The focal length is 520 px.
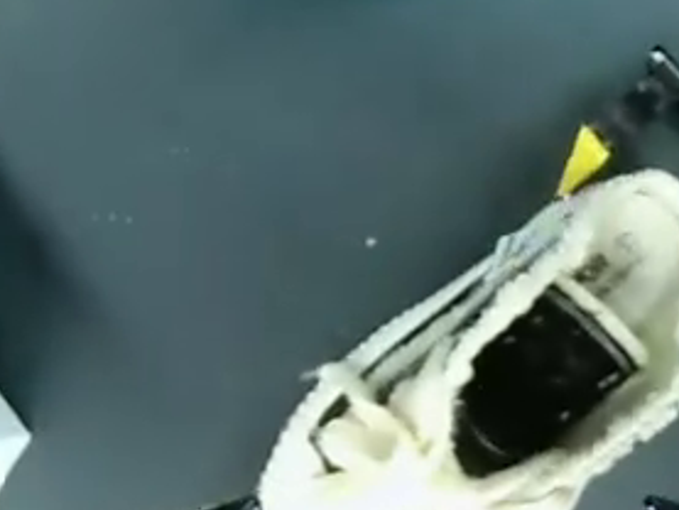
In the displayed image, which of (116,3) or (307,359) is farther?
(116,3)

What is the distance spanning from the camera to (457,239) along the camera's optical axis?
25.8 centimetres

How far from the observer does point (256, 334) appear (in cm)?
24.0

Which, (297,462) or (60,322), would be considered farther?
(60,322)

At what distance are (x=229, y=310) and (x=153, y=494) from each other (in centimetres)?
9.5

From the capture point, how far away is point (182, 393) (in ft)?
0.756

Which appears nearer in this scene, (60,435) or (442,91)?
(60,435)

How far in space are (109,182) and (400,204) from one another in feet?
0.509

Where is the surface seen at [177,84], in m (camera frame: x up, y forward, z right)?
(0.097, 0.274, -0.094)

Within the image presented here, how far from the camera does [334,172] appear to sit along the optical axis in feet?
0.865

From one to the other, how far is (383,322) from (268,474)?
90mm

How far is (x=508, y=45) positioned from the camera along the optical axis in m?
0.295

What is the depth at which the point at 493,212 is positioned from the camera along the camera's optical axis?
26.3 cm

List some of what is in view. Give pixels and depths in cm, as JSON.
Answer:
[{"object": "shoe", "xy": [486, 400], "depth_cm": 17.8}]

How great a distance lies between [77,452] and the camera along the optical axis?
21.9cm

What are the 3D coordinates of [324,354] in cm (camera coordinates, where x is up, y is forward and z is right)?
(-4.6, 23.9, -0.7)

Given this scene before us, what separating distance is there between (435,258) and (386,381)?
91mm

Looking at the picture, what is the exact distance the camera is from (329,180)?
0.263 m
